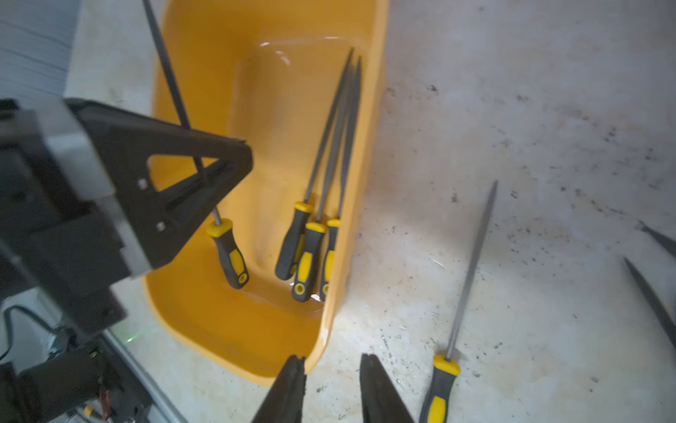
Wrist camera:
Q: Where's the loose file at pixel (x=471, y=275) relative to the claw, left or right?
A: right
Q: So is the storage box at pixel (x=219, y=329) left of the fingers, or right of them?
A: left
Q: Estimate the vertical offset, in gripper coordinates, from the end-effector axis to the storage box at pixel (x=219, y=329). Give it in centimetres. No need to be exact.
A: 7 down
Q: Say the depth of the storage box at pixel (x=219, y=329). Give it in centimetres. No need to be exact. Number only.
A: 19
